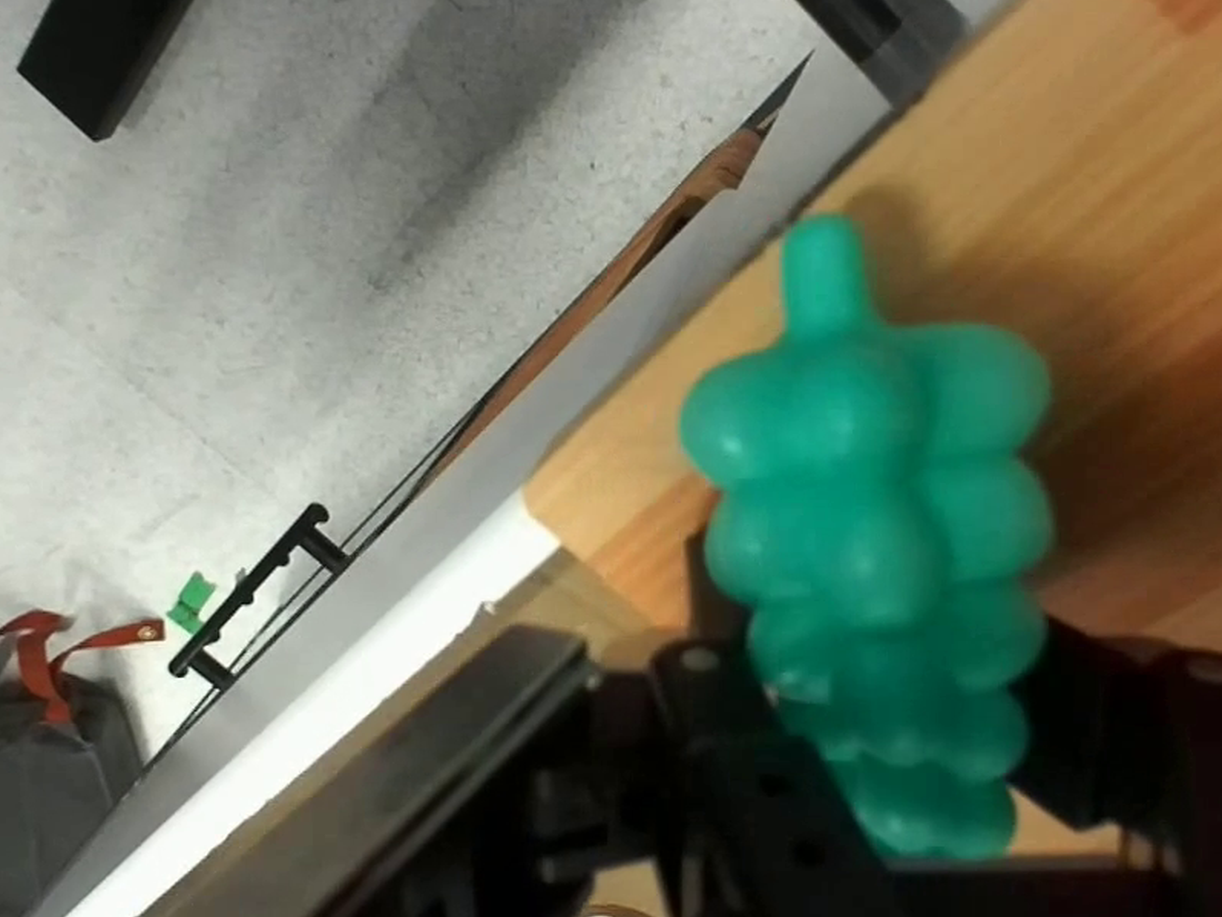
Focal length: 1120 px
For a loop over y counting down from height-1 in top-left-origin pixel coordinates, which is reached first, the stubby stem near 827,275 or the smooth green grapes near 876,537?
the smooth green grapes
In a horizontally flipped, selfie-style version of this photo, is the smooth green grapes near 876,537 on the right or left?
left
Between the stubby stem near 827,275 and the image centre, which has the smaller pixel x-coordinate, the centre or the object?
the centre
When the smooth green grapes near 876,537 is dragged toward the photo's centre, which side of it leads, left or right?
left
